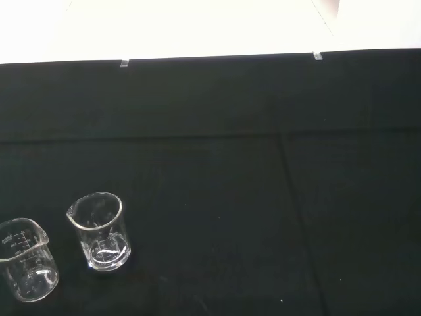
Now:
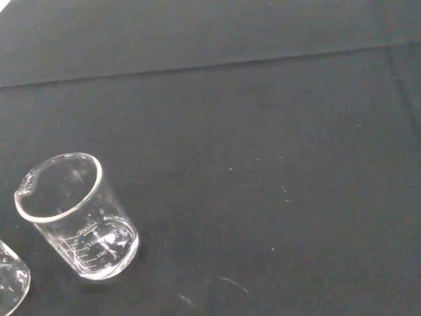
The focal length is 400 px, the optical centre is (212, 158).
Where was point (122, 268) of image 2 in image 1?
[120, 264]
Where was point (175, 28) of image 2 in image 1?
[139, 105]
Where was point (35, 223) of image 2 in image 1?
[84, 232]
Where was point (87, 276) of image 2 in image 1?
[98, 269]
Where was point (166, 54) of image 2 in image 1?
[134, 124]
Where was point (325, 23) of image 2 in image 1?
[241, 113]
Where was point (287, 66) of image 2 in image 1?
[218, 140]
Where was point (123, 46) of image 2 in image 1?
[100, 114]
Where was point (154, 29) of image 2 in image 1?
[123, 104]
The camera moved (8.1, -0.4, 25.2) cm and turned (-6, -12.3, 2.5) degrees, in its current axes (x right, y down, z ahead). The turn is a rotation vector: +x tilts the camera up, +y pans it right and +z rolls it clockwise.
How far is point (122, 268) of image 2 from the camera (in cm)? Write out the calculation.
In image 1: (120, 264)
Lens distortion: small
Corrected for the turn = (120, 264) rotated by (6, 12.3, -2.5) degrees = (212, 220)
Shift in x = 212 - 122 = 90 px
Pixels from centre = 212 - 212 = 0 px
Depth = (focal length * move right - pixels from centre * move ahead) / shift = (400 * 8.1 - 0 * 25.2) / 90 = (3240 - 0) / 90 = 3240 / 90 = 36.0 cm
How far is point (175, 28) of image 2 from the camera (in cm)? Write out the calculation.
In image 1: (139, 105)
Lens distortion: small
Corrected for the turn = (139, 105) rotated by (6, 12.3, -2.5) degrees = (222, 64)
Shift in x = 222 - 175 = 47 px
Pixels from centre = 222 - 212 = 10 px
Depth = (focal length * move right - pixels from centre * move ahead) / shift = (400 * 8.1 - 10 * 25.2) / 47 = (3240 - 252) / 47 = 2988 / 47 = 63.6 cm
